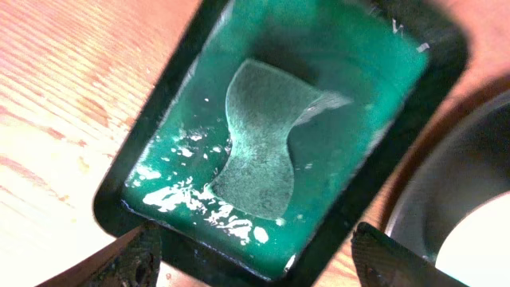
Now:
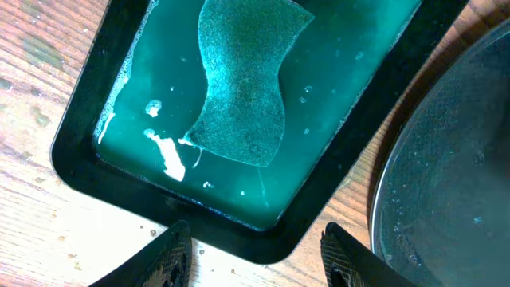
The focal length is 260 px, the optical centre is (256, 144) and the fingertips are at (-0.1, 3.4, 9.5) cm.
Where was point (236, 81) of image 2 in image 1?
[254, 145]
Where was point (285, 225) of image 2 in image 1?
[294, 275]
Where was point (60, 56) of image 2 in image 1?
[107, 115]
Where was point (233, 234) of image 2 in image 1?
[243, 283]
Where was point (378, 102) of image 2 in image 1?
[380, 167]
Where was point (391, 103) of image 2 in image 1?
[391, 169]
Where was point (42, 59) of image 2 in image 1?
[92, 118]
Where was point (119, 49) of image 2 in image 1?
[158, 113]
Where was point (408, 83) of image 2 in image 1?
[408, 149]
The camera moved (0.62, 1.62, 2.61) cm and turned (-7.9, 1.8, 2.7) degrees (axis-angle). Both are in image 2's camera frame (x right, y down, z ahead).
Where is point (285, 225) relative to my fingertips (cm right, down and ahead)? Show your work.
Same point in image 1: (294, 275)
Lens distortion: small
Without the rotation = (294, 275) rotated by (7.9, -1.8, -2.7) degrees = (289, 231)
Shift in y = 231 - 225 = 6 px, too small to triangulate
Depth ~ 23.4 cm
Right of the camera = (x - centre x) * depth / focal length = (285 - 256) * 23.4 / 260 = 2.6 cm
Down from the camera = (y - centre y) * depth / focal length = (225 - 144) * 23.4 / 260 = 7.3 cm
Offset = (right, down, depth) - fingertips = (2.6, 7.3, 23.4) - (-0.1, 3.4, 9.5) = (2.7, 3.9, 13.9) cm
Between the fingers? no
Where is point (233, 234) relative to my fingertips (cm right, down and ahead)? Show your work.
Same point in image 1: (243, 283)
Lens distortion: small
Without the rotation = (243, 283) rotated by (7.9, -1.8, -2.7) degrees = (241, 241)
Shift in x = 241 - 233 = 8 px, too small to triangulate
Depth ~ 22.3 cm
Right of the camera = (x - centre x) * depth / focal length = (233 - 256) * 22.3 / 260 = -2.0 cm
Down from the camera = (y - centre y) * depth / focal length = (234 - 144) * 22.3 / 260 = 7.7 cm
Offset = (right, down, depth) - fingertips = (-2.0, 7.7, 22.3) - (-0.1, 3.4, 9.5) = (-1.9, 4.3, 12.8) cm
Between the fingers? no
